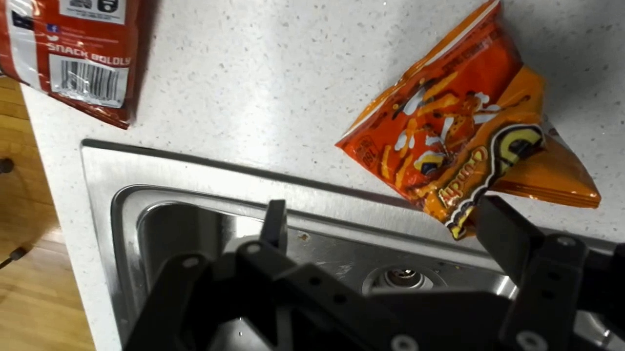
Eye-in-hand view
- Which is at a greater distance from the camera, point x=458, y=327 or point x=439, y=146?
- The farther one is point x=439, y=146.
- Which is at a greater distance from the camera, point x=522, y=261 or point x=122, y=190?
- The farther one is point x=122, y=190.
- Which is at a greater distance from the camera, point x=432, y=123 or point x=144, y=322?
- The farther one is point x=432, y=123.
- What is the depth value of point x=472, y=73?
- Estimated at 18.3 centimeters.
